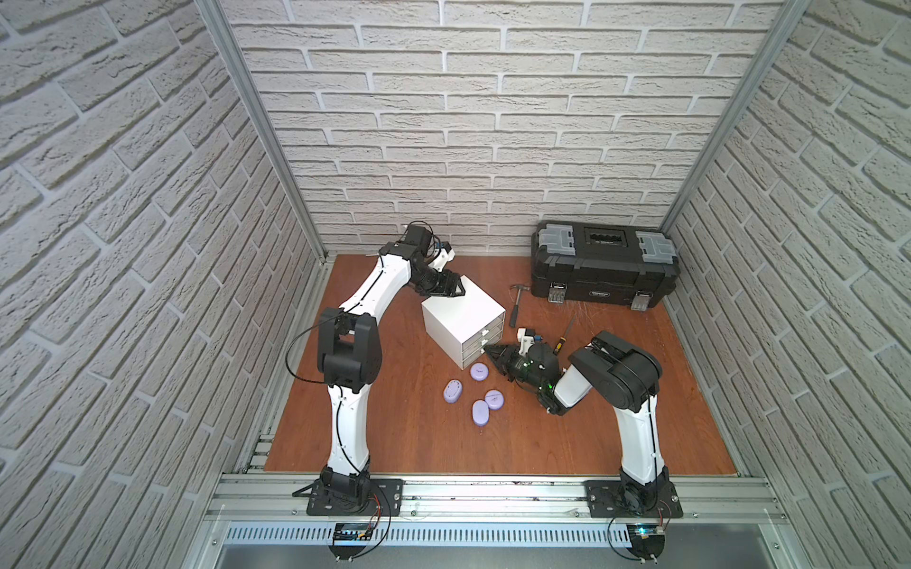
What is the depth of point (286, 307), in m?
1.05
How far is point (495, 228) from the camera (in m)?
1.18
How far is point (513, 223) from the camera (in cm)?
116.2
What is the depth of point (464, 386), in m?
0.92
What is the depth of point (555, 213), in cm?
112.9
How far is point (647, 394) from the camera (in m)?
0.58
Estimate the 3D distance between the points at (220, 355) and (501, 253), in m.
0.88
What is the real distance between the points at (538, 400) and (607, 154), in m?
0.70
